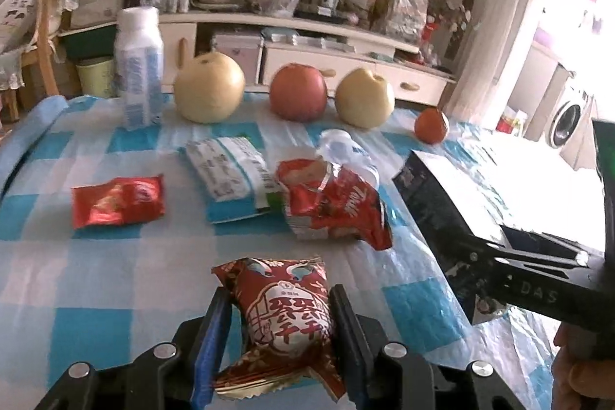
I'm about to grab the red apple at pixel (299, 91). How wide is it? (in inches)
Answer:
approximately 2.7 in
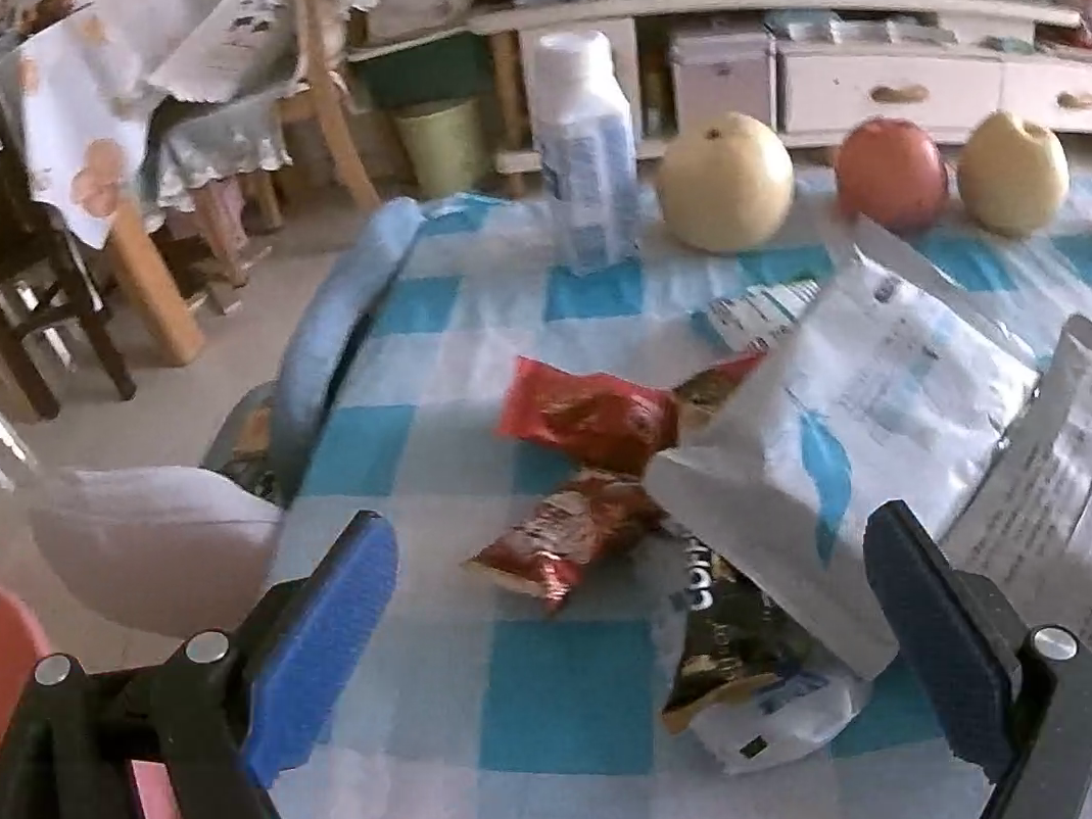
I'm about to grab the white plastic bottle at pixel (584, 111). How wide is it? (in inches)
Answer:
approximately 2.0 in
